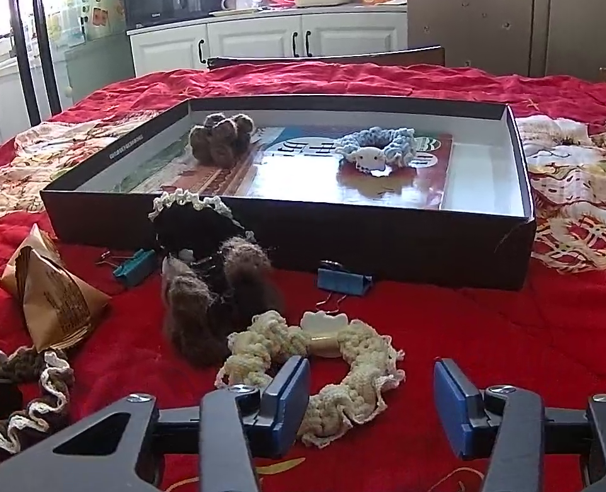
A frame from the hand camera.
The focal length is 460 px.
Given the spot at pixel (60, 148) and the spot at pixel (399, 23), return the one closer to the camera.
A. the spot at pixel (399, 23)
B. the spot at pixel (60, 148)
B
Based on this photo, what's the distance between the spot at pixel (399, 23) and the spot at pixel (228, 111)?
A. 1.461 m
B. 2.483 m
A
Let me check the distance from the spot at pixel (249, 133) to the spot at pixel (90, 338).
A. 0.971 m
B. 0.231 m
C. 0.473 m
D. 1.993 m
B
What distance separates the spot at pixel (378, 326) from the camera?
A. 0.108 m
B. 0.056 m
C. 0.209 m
C
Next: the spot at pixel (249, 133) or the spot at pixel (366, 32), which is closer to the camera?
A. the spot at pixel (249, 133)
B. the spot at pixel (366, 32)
A
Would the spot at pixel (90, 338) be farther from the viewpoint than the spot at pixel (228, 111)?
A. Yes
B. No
B
